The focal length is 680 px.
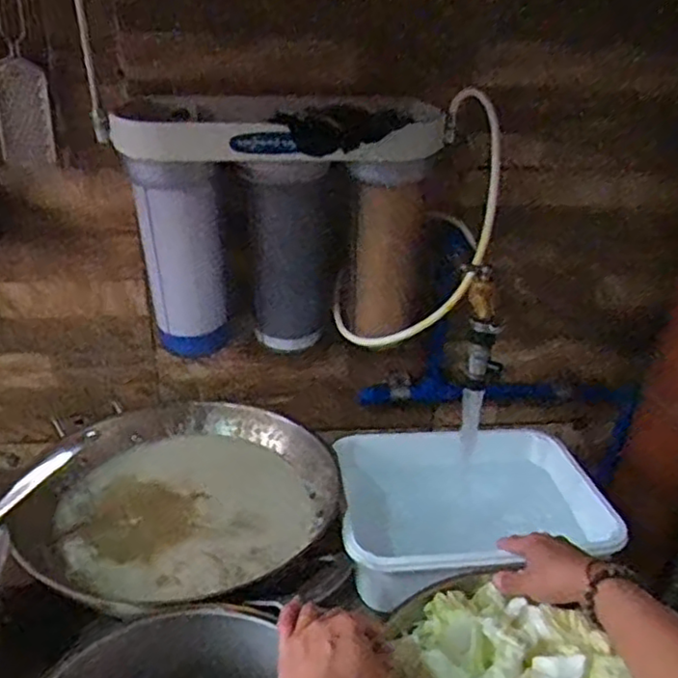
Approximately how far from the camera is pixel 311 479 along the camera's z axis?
0.810 metres

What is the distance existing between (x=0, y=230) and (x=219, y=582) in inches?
18.57

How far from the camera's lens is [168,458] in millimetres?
869

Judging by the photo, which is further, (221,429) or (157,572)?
(221,429)

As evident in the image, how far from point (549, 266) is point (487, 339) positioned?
0.203 metres

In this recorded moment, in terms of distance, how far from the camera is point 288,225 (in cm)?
76.3

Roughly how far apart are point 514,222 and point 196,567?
539 mm

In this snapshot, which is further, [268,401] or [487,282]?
[268,401]

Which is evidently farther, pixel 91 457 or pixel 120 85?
pixel 91 457

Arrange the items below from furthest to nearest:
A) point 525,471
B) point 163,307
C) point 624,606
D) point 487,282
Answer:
1. point 525,471
2. point 163,307
3. point 487,282
4. point 624,606

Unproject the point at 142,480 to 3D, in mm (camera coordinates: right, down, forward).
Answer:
(-241, 174, 838)

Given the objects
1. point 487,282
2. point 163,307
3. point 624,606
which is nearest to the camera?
point 624,606

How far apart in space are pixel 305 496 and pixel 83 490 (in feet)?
0.856

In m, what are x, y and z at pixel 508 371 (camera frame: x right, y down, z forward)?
(0.261, 0.050, 1.051)

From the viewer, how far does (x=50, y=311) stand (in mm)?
860

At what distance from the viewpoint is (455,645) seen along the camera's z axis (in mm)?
599

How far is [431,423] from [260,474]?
10.03 inches

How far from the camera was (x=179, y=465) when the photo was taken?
863mm

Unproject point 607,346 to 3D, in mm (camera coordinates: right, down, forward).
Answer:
(350, 10, 890)

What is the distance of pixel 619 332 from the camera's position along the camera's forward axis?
0.849m

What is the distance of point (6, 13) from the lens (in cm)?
67.6

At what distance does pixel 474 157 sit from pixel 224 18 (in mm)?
299

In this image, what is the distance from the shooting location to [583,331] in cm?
88.7
